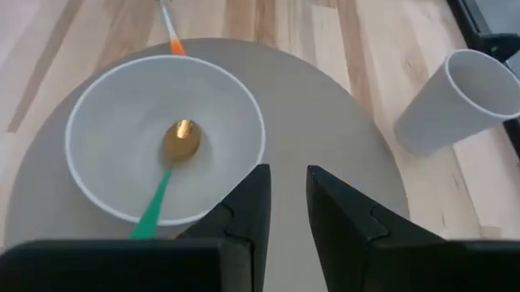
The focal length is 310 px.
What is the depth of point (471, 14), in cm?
50.7
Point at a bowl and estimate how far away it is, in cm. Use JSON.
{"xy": [160, 90], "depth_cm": 29.0}
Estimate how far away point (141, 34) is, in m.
0.368
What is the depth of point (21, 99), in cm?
29.6
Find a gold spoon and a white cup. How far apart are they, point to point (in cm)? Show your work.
Gold spoon: pixel (181, 141), depth ≈ 29.0 cm
White cup: pixel (453, 101), depth ≈ 28.1 cm
Difference in the image plane ≈ 25.8 cm
Depth difference = 29.0 - 28.1 = 0.9 cm
Total distance = √(difference in the image plane² + depth difference²) = √(25.8² + 0.9²) = 25.8 cm
